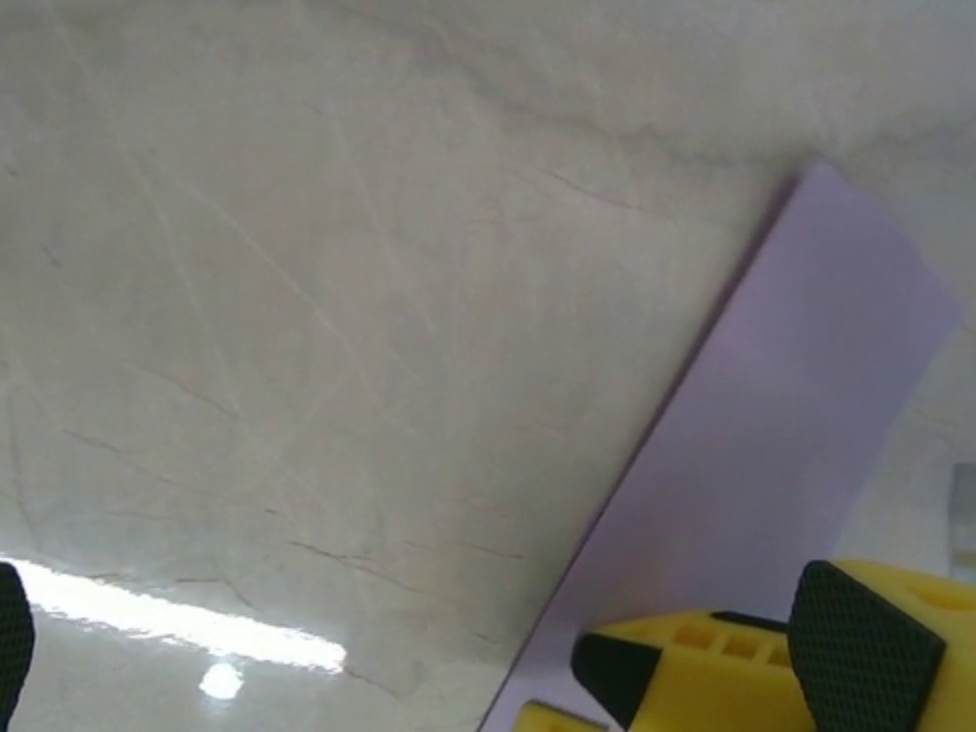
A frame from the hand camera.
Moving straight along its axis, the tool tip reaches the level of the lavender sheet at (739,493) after 0.112 m.
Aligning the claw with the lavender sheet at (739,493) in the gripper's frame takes 0.098 m right and 0.076 m down.
